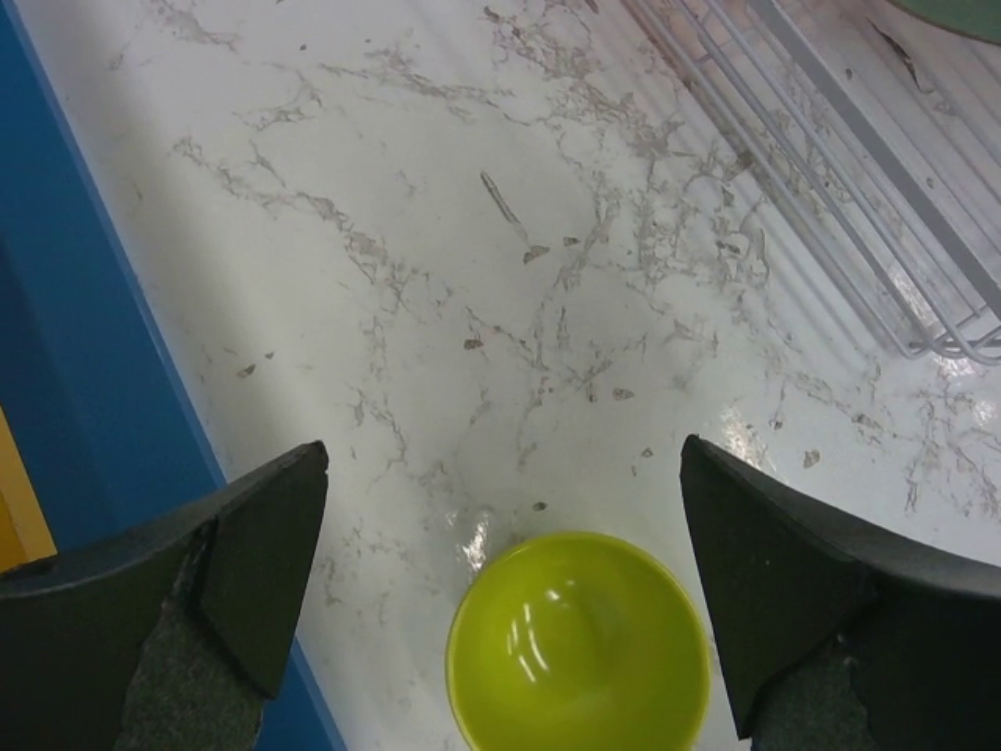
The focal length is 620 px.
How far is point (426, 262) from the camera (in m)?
0.34
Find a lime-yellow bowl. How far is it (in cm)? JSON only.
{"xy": [579, 653], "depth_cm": 29.5}
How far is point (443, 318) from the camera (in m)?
0.34
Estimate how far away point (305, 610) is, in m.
0.32
